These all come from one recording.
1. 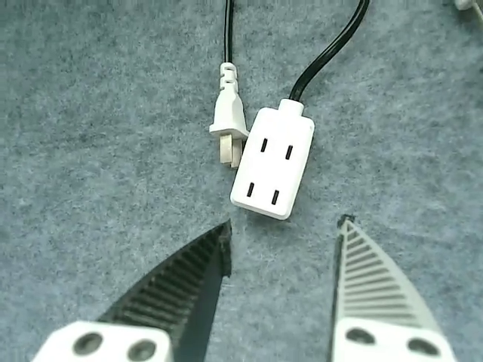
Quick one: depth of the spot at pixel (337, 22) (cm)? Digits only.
17.0

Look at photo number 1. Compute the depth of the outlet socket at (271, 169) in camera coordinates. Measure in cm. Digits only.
15.7

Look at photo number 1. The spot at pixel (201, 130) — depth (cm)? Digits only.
18.4

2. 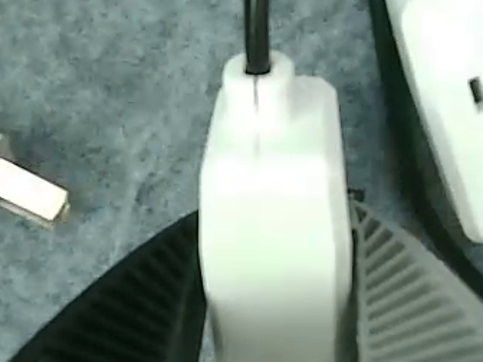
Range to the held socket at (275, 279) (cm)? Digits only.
10.3

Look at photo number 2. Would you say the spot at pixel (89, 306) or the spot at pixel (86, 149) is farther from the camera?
spot at pixel (86, 149)

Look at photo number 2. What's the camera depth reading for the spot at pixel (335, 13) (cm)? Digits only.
11.7

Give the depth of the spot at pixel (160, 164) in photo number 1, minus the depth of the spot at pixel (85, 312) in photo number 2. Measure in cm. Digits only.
8.9

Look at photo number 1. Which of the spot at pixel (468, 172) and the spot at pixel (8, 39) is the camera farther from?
spot at pixel (8, 39)

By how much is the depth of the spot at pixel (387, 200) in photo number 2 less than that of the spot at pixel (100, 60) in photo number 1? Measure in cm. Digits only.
5.9

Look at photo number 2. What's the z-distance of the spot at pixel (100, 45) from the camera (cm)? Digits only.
12.4

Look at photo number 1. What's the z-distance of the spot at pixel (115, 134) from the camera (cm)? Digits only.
19.4

